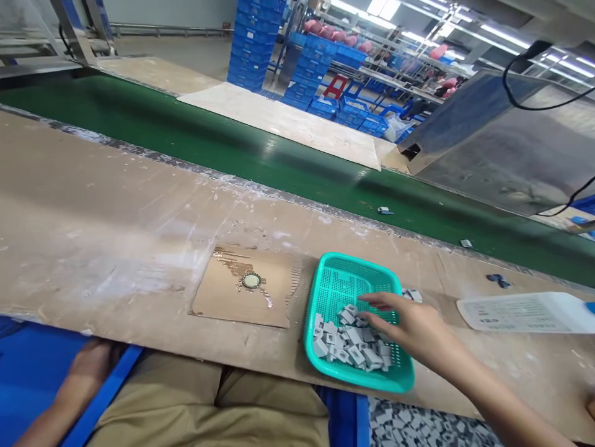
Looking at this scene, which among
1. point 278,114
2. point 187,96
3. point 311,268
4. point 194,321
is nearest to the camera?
point 194,321

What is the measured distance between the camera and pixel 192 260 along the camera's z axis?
30.5 centimetres

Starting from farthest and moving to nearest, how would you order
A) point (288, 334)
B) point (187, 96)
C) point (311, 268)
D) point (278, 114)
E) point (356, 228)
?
point (278, 114) > point (187, 96) > point (356, 228) > point (311, 268) > point (288, 334)

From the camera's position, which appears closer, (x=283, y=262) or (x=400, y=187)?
(x=283, y=262)

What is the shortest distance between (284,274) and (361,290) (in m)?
0.156

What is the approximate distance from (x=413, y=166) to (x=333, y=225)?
2.209ft

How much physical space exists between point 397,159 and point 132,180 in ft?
3.415

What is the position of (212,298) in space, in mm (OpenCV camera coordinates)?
(-129, 149, 278)

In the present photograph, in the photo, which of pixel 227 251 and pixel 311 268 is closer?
pixel 227 251

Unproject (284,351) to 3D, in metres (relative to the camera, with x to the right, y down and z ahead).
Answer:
(-0.020, 0.238, 0.277)

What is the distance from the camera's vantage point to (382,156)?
93.4cm

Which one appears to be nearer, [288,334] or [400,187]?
[288,334]

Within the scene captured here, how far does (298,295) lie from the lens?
33.8 centimetres

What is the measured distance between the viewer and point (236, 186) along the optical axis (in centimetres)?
45.0

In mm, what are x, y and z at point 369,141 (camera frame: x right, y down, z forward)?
(338, -527, 1026)

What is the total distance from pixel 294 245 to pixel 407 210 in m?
0.457

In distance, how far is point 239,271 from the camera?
316mm

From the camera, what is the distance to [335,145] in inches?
32.16

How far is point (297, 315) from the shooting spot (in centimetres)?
32.3

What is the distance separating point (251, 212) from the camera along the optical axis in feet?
1.372

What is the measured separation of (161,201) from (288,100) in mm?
3092

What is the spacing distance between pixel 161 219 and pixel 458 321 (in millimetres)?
646

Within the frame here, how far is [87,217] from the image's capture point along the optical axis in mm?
277
